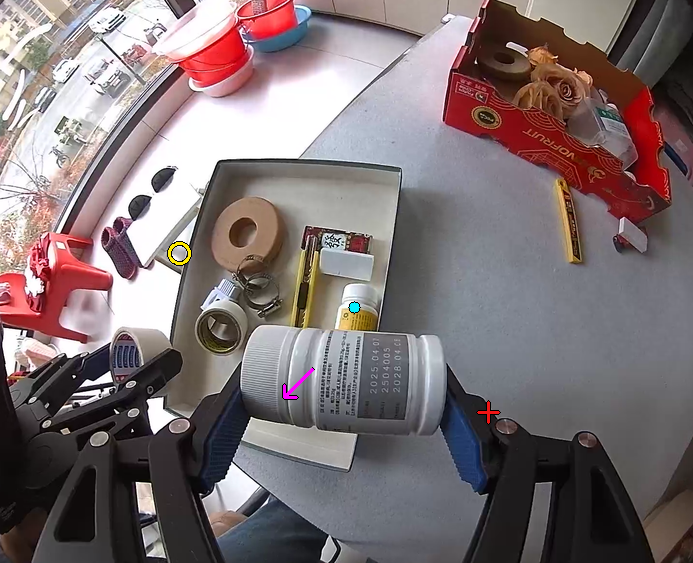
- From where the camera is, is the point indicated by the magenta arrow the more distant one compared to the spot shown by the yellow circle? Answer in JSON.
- {"value": false}
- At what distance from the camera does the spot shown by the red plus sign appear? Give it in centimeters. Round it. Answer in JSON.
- {"value_cm": 8}
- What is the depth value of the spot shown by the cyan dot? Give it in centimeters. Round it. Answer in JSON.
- {"value_cm": 25}
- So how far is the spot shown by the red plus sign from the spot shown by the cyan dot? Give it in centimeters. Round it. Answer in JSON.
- {"value_cm": 17}
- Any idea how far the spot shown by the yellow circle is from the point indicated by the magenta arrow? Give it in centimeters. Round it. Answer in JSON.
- {"value_cm": 105}
